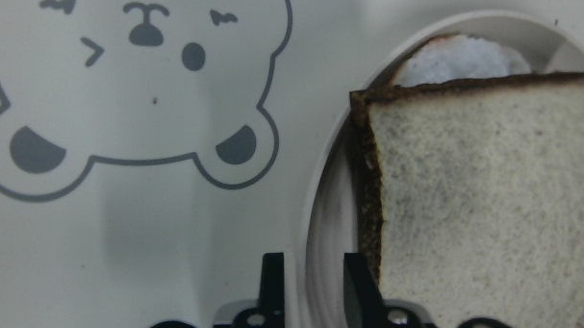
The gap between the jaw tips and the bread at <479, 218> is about 7.6 cm.
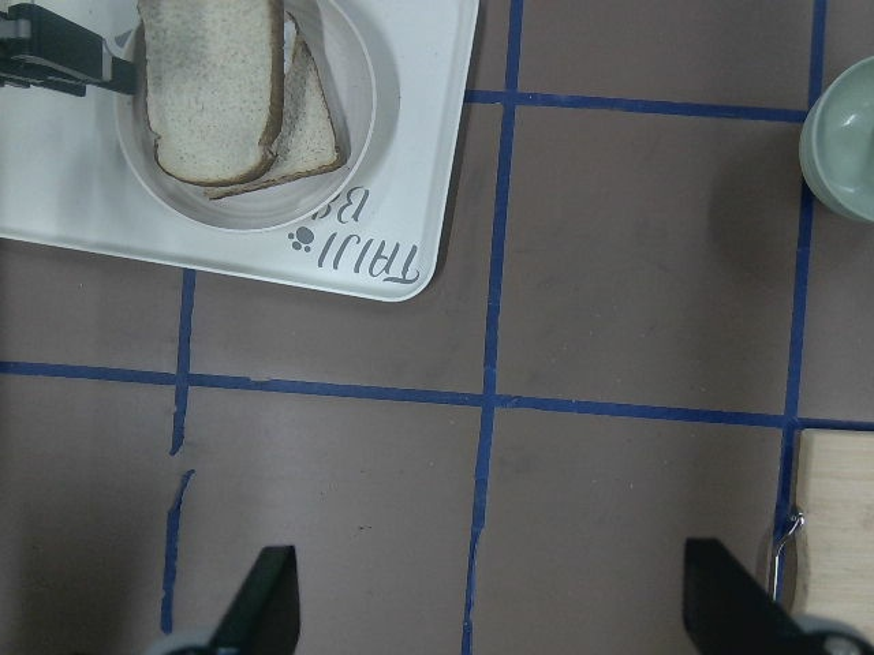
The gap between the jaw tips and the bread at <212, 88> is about 41.8 cm.
